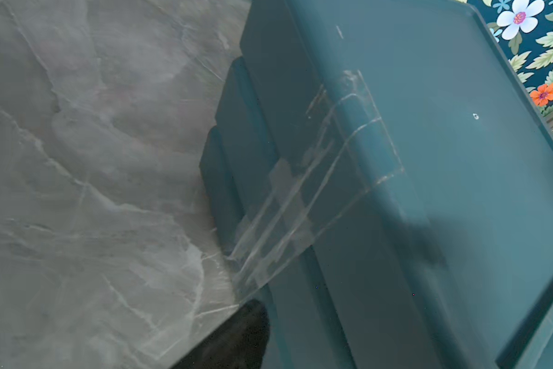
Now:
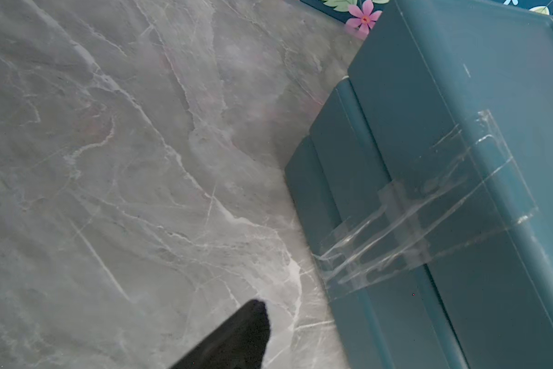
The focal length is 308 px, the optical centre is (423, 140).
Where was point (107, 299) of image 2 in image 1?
out of view
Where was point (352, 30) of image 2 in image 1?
hidden
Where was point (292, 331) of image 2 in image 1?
[191, 319]
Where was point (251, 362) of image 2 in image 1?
on the gripper
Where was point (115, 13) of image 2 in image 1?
out of view
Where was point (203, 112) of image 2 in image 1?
[73, 93]
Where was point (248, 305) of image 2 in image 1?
on the gripper
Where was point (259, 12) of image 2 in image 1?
out of view
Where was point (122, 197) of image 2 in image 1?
out of view
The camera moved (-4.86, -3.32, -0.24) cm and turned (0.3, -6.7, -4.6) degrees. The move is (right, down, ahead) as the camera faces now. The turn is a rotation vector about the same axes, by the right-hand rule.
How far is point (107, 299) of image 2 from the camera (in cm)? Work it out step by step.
Match in image 1: out of view, so can't triangulate
Depth by eye ≈ 20.3 cm
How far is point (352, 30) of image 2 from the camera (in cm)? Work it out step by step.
Match in image 1: hidden, so can't triangulate
Depth by eye ≈ 46.8 cm
